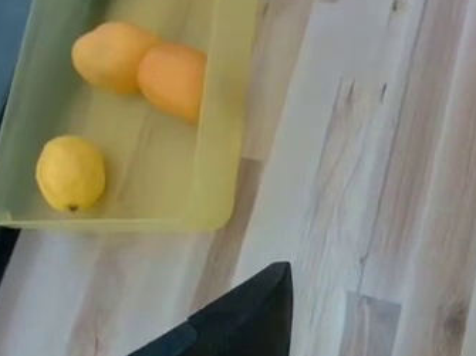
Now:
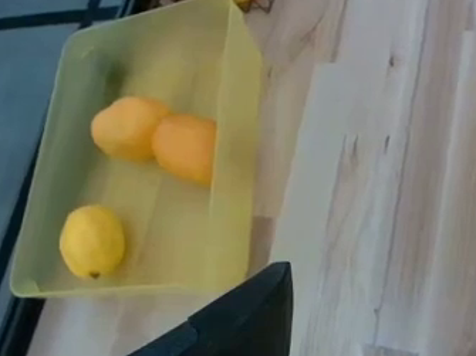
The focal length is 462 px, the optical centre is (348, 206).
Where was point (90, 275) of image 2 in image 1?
[68, 208]
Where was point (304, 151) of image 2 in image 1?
[298, 93]
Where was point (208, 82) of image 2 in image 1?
[199, 15]
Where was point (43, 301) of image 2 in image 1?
[18, 231]
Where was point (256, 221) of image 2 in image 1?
[244, 163]
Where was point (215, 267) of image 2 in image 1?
[199, 205]
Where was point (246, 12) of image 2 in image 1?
out of view
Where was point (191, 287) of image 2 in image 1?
[173, 223]
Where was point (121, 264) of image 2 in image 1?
[101, 198]
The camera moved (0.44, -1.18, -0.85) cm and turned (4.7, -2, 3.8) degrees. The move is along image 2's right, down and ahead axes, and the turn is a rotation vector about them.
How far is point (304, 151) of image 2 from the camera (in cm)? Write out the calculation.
Match in image 1: (298, 93)
Lens distortion: small
With the camera's turn undone = (298, 93) rotated by (-4.7, 2, -3.8) degrees = (309, 136)
Disparity in y = 136 − 151 = -15 px
Pixels from centre = 136 − 206 = -70 px
Depth = (focal length × move down − pixels from centre × move ahead) / disparity = (462 × (-1.18) − (-70) × (-0.85)) / (-15) = (-545.16 − 59.5) / (-15) = -604.66 / (-15) = 40.3 cm
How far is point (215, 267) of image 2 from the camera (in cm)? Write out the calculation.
Match in image 1: (199, 205)
Lens distortion: small
With the camera's turn undone = (199, 205) rotated by (-4.7, 2, -3.8) degrees = (218, 252)
Disparity in y = 252 − 267 = -15 px
Pixels from centre = 252 − 206 = 46 px
Depth = (focal length × move down − pixels from centre × move ahead) / disparity = (462 × (-1.18) − 46 × (-0.85)) / (-15) = (-545.16 − (-39.1)) / (-15) = -506.06 / (-15) = 33.7 cm
